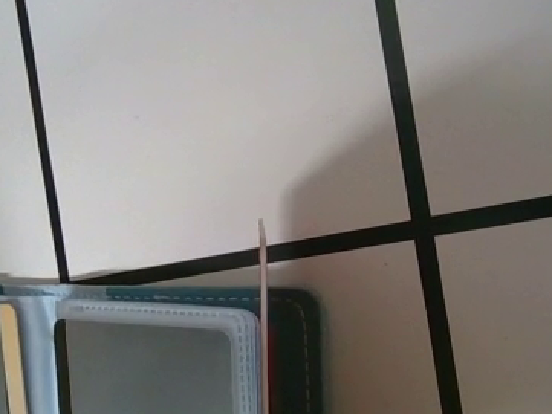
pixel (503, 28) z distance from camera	11.5 cm
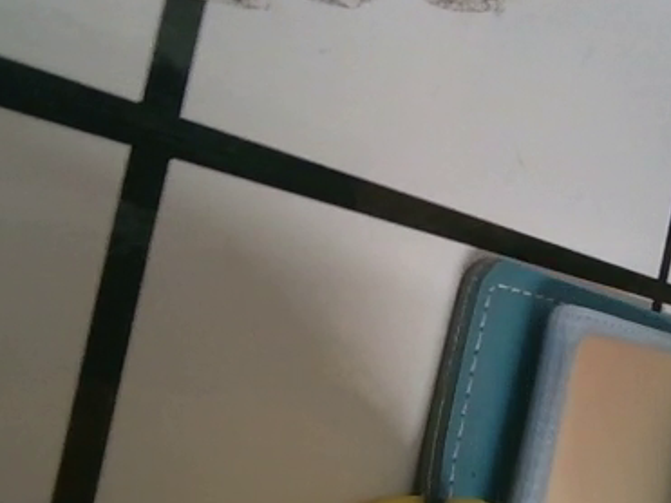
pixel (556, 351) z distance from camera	9.9 cm
